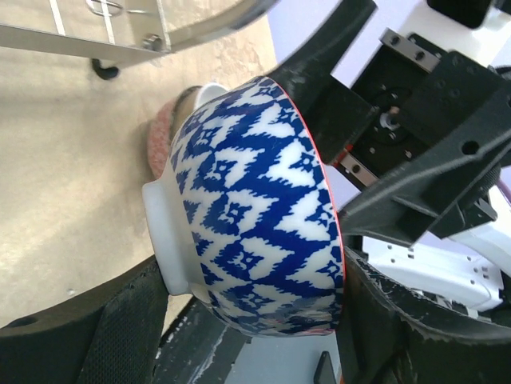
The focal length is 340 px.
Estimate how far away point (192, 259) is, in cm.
11.5
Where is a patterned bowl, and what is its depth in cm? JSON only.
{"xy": [245, 232], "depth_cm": 10.5}
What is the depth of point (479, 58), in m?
0.21
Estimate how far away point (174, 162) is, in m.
0.12
